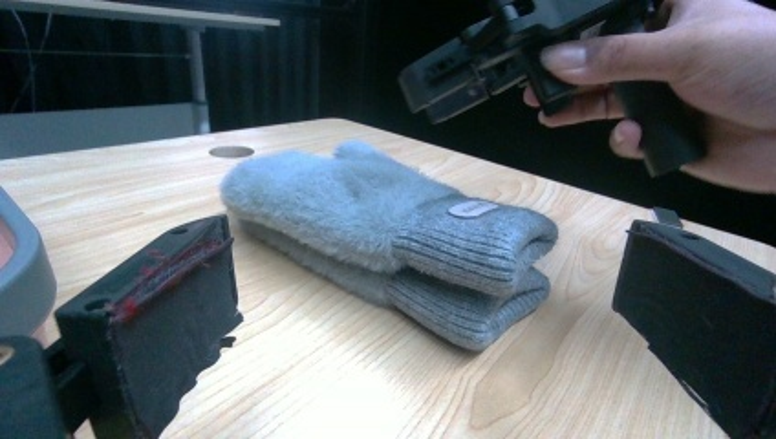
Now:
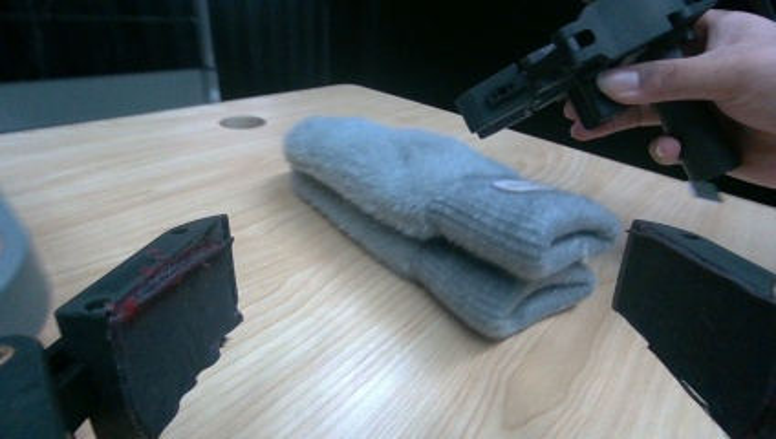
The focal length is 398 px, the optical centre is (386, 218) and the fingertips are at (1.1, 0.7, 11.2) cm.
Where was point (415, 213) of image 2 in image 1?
[381, 250]
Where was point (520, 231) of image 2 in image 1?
[490, 258]
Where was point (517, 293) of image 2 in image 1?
[492, 307]
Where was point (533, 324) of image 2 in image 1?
[504, 332]
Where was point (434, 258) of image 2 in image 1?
[409, 284]
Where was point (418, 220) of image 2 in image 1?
[384, 257]
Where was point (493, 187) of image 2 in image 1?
[450, 215]
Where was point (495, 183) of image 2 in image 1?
[450, 210]
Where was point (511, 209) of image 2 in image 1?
[476, 238]
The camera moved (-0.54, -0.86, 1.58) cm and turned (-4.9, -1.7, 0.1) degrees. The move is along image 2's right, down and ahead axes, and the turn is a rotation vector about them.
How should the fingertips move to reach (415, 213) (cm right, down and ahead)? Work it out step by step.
In image 1: (381, 250)
Lens distortion: too large to triangulate
Depth by eye ~ 21.0 cm
Right of the camera = (x - centre x) * depth / focal length = (415 - 386) * 21.0 / 398 = 1.5 cm
Down from the camera = (y - centre y) * depth / focal length = (213 - 218) * 21.0 / 398 = -0.3 cm
From the fingertips = (right, down, depth) - fingertips = (1.5, -0.3, 21.0) - (1.1, 0.7, 11.2) = (0.4, -1.0, 9.8) cm
Between the fingers? no
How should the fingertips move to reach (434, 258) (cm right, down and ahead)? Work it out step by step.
In image 1: (409, 284)
Lens distortion: small
With the camera's turn undone = (409, 284) rotated by (4.9, 1.7, -0.1) degrees = (421, 249)
Shift in x = 421 - 434 = -13 px
Pixels from centre = 421 - 386 = 35 px
Depth = (focal length * move right - pixels from centre * move ahead) / shift = (398 * (-0.54) - 35 * 1.58) / (-13) = (-214.92 - 55.3) / (-13) = -270.22 / (-13) = 20.8 cm
Right of the camera = (x - centre x) * depth / focal length = (434 - 386) * 20.8 / 398 = 2.5 cm
Down from the camera = (y - centre y) * depth / focal length = (258 - 218) * 20.8 / 398 = 2.1 cm
From the fingertips = (right, down, depth) - fingertips = (2.5, 2.1, 20.8) - (1.1, 0.7, 11.2) = (1.4, 1.4, 9.6) cm
Between the fingers? no
